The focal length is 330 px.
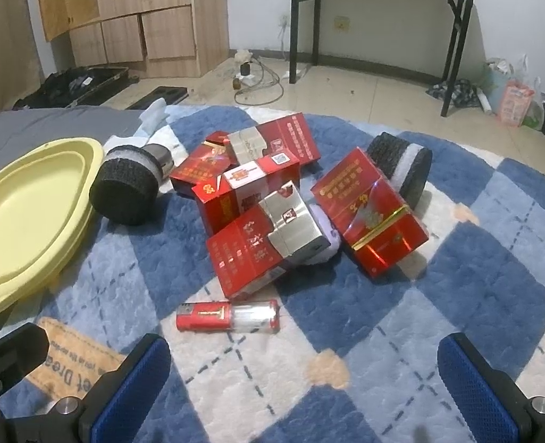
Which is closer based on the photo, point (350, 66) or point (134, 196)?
point (134, 196)

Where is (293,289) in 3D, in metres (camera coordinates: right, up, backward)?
(0.021, -0.070, -0.344)

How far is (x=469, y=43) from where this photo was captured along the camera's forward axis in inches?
63.45

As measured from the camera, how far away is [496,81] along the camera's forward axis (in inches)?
61.94

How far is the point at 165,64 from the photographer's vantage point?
1.921m

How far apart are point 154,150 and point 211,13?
186.9 cm

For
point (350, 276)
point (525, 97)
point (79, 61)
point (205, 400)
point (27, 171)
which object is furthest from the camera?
point (79, 61)

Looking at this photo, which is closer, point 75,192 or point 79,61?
point 75,192

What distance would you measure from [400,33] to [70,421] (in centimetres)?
227.5

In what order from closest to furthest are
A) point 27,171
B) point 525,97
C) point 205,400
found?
point 205,400 → point 27,171 → point 525,97

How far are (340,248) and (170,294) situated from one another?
0.196m

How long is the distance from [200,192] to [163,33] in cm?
193.1

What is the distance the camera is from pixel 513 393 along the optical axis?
66mm

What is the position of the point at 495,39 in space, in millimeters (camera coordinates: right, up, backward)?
(1342, 1179, -1509)

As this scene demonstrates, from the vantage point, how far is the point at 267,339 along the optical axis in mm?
302

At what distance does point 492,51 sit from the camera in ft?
5.157

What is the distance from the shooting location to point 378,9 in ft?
5.594

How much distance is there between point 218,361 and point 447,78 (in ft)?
7.076

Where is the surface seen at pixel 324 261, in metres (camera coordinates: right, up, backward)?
(0.055, -0.043, -0.356)

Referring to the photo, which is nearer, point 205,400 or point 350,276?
point 205,400

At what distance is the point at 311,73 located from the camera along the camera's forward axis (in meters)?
1.961

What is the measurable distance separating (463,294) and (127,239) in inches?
16.06

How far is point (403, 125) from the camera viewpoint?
1.523 meters
